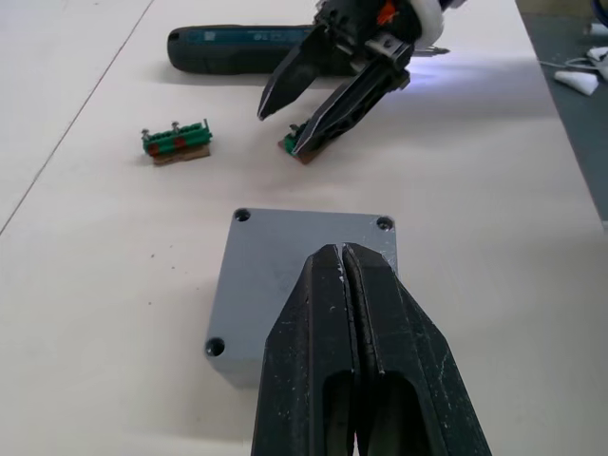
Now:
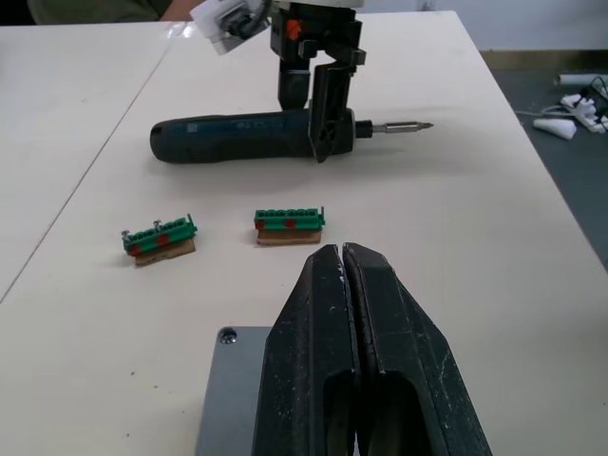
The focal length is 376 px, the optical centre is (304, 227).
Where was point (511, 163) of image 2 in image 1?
[523, 98]
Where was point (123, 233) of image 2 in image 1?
[143, 131]
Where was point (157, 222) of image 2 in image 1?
[175, 124]
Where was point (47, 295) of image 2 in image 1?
[71, 185]
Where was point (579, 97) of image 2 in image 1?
[607, 50]
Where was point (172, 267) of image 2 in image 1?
[188, 168]
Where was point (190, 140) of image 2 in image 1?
[207, 48]
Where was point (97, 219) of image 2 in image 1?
[115, 120]
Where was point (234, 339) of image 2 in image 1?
[248, 218]
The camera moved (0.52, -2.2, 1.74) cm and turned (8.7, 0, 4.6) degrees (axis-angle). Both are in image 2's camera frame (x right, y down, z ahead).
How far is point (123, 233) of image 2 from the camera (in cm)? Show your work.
Match in image 1: (143, 131)
Lens distortion: small
Without the rotation = (143, 131) rotated by (-8.7, 0, -4.6) degrees = (142, 203)
Disparity in y = 203 - 233 = -30 px
Pixels from centre = 203 - 227 = -24 px
Depth = (focal length × move down - pixels from centre × move ahead) / disparity = (376 × (-2.2) - (-24) × 1.74) / (-30) = (-827.2 - (-41.76)) / (-30) = -785.44 / (-30) = 26.2 cm
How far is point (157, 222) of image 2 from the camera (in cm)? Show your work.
Match in image 1: (175, 124)
Lens distortion: small
Without the rotation = (175, 124) rotated by (-8.7, 0, -4.6) degrees = (173, 194)
Disparity in y = 194 - 222 = -28 px
Pixels from centre = 194 - 227 = -33 px
Depth = (focal length × move down - pixels from centre × move ahead) / disparity = (376 × (-2.2) - (-33) × 1.74) / (-28) = (-827.2 - (-57.42)) / (-28) = -769.78 / (-28) = 27.5 cm
